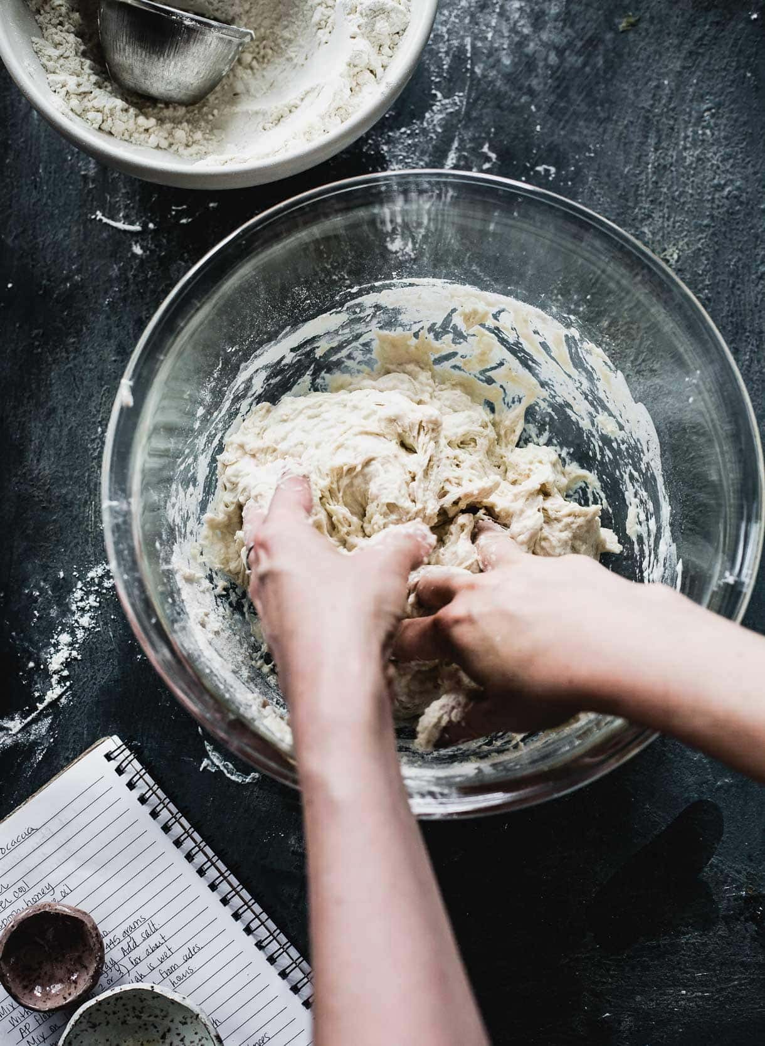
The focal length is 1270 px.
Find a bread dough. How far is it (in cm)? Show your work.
Location: (403, 481)
Edges: (237, 431), (619, 550)
Size in pixels = √((619 - 237)² + (550 - 431)²) = 400 px
Physical size ≈ 18.4 cm
Depth = focal length · physical size / size in pixels = 1270 · 18.4 / 400 = 58.4 cm
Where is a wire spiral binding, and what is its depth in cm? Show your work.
Location: (217, 872)
Edges: (113, 749), (312, 1002)
Size in pixels = √((312 - 113)² + (1002 - 749)²) = 322 px
Physical size ≈ 16.0 cm
Depth = focal length · physical size / size in pixels = 1270 · 16.0 / 322 = 63.1 cm
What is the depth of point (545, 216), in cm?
55.4
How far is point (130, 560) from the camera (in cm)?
55.0
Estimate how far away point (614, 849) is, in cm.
63.0
